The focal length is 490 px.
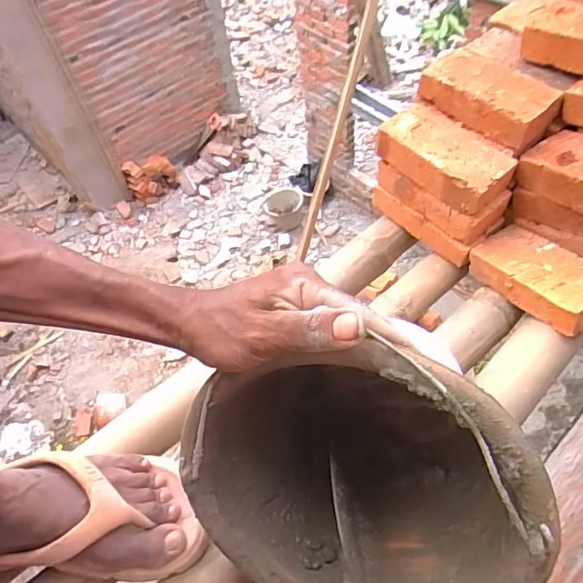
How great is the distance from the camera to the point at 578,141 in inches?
22.81

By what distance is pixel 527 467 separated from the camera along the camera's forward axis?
28.0 centimetres

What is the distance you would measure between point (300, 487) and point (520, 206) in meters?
0.444

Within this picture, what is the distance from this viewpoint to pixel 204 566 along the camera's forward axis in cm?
44.5

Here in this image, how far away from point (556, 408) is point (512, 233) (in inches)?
87.10

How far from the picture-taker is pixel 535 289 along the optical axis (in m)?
0.552

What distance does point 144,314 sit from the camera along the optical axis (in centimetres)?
31.7

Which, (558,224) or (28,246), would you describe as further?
(558,224)

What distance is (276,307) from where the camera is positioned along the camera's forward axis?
29.2 centimetres

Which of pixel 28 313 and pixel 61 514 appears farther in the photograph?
pixel 61 514

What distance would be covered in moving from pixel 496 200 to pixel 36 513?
58.8 cm

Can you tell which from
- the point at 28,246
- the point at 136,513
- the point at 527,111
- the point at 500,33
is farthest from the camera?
the point at 500,33

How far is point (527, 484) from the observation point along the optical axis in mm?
285

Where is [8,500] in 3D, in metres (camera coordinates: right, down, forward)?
(-0.233, 0.172, 0.404)

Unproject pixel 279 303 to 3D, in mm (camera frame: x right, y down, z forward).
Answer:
(-7, 7, 292)

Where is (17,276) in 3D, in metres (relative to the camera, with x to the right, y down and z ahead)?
(-0.170, -0.010, 0.304)

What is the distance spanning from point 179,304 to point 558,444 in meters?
2.494

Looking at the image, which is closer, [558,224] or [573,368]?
[558,224]

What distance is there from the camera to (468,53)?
636 millimetres

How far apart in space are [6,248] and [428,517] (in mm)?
384

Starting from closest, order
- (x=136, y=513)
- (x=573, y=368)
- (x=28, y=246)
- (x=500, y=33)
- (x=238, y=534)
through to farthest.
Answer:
(x=28, y=246) → (x=238, y=534) → (x=136, y=513) → (x=500, y=33) → (x=573, y=368)

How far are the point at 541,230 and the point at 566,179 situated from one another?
87 millimetres

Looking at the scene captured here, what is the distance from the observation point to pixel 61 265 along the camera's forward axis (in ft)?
1.014
